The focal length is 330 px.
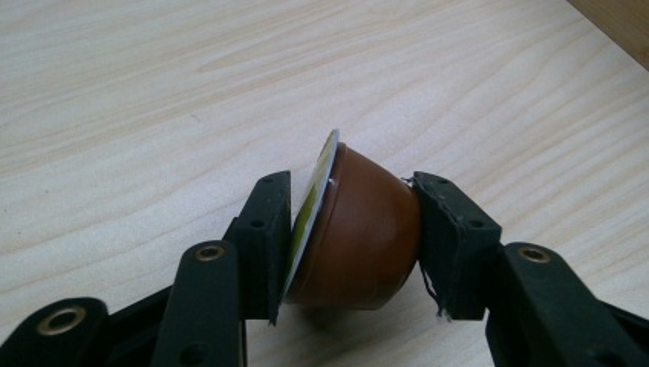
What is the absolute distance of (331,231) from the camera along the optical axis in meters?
0.076

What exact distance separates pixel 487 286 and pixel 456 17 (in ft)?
0.498

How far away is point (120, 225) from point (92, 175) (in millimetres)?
26

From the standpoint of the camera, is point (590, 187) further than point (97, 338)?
Yes

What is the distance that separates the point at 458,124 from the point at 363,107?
4.2 centimetres

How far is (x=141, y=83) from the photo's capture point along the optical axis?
0.150m

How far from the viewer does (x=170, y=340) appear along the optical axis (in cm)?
4.9

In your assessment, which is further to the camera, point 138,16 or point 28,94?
point 138,16

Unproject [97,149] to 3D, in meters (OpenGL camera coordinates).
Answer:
(-0.093, 0.014, -0.135)

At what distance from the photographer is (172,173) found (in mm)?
131

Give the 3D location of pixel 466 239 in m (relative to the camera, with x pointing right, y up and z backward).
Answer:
(0.031, -0.012, -0.072)

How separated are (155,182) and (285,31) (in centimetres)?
9.6

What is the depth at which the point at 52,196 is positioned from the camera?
0.126 m

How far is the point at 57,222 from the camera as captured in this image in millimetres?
122

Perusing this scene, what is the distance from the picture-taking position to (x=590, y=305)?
0.181 feet

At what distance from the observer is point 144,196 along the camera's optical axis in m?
0.127

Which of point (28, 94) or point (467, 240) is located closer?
point (467, 240)
